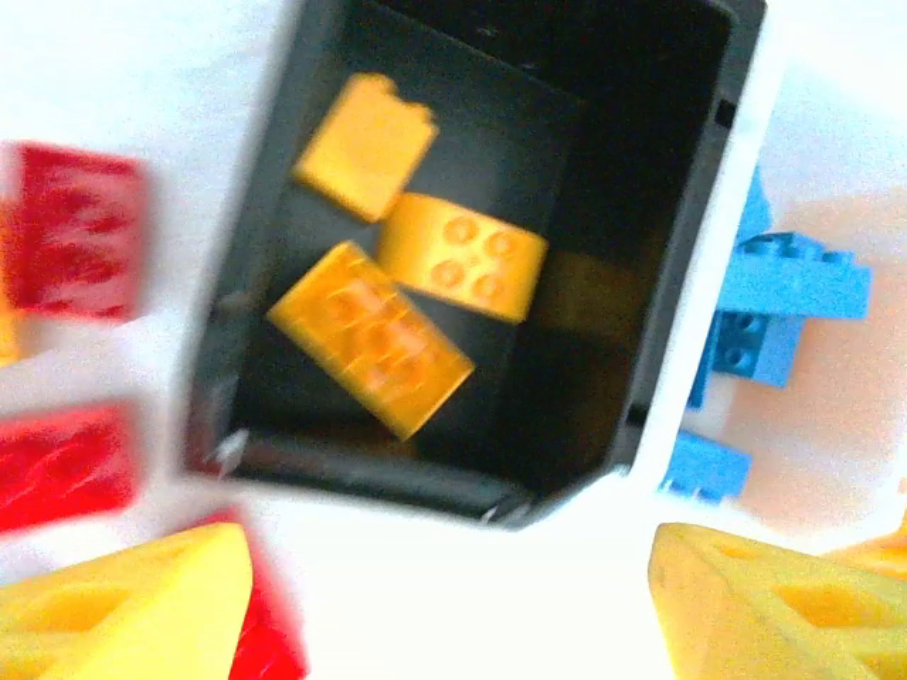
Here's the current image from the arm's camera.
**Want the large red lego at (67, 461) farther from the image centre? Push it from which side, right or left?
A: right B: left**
A

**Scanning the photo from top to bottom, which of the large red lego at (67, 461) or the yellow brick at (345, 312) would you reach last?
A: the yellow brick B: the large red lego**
B

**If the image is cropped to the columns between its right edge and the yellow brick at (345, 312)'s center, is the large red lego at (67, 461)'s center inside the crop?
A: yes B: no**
B

